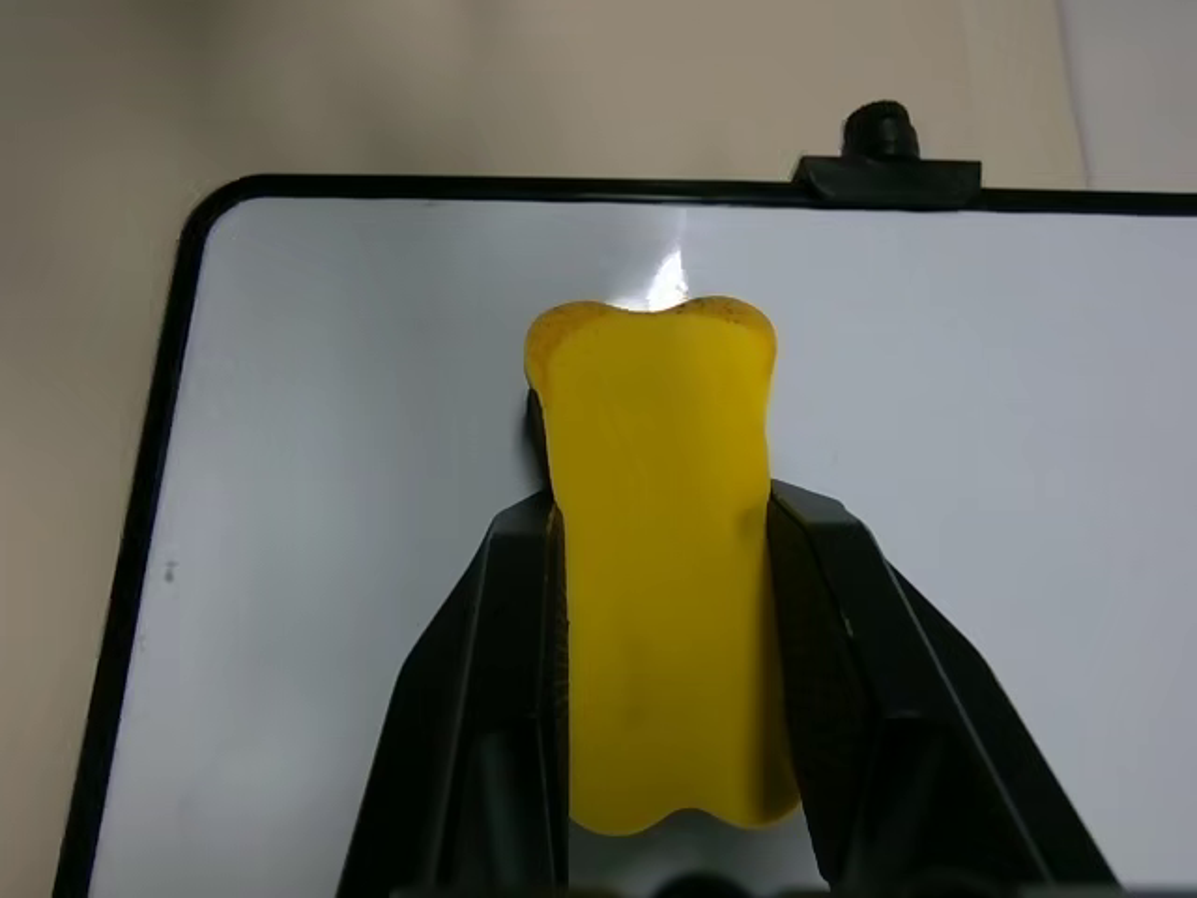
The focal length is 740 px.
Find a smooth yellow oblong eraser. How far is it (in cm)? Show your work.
Position in the image: (655, 397)
Edge pixels: (648, 315), (673, 808)
Size in the image = √((673 - 648)² + (808 - 315)²) = 494 px
Actual size ≈ 6.1 cm
Depth = focal length × actual size / size in the image = 740 × 6.1 / 494 = 9.1 cm
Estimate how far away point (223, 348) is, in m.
0.110
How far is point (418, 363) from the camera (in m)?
0.114
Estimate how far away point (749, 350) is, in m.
0.099
